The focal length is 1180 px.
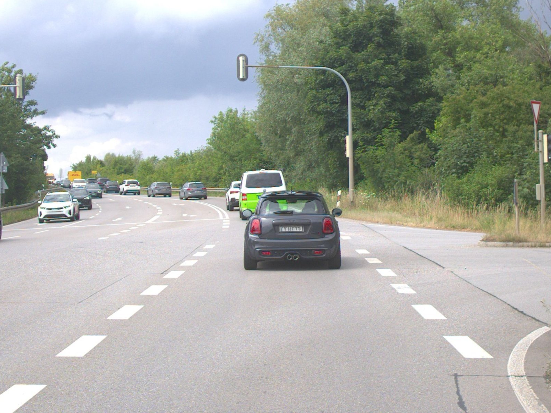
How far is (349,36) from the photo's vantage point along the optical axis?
201 ft

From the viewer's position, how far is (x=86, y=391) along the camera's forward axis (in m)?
8.82

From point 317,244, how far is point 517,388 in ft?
36.4

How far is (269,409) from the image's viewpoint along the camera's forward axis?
8268 millimetres

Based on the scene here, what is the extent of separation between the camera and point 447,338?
12.0 metres

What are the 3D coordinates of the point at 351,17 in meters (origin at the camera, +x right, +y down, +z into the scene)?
(3.96, -9.76, 61.35)

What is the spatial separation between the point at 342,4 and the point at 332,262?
51174mm

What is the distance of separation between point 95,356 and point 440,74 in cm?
5234

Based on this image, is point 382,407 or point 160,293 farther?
point 160,293

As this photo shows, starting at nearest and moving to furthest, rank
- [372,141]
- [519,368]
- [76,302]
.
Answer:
[519,368] → [76,302] → [372,141]

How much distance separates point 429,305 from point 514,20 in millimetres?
59102

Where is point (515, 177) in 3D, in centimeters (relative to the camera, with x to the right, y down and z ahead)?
(787, -97, 3877)

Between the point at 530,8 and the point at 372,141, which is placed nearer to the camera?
the point at 372,141

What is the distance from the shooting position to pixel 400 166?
1861 inches

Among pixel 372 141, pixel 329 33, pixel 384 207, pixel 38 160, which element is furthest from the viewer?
pixel 38 160

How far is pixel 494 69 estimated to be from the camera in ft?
188

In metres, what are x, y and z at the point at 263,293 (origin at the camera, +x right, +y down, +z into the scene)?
(-0.16, 1.23, 16.91)

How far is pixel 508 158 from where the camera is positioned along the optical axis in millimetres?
42700

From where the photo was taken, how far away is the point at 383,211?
43300mm

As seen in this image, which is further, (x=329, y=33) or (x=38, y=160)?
(x=38, y=160)

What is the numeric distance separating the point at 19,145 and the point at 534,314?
220 ft

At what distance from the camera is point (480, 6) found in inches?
2775

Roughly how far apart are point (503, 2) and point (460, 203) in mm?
31893
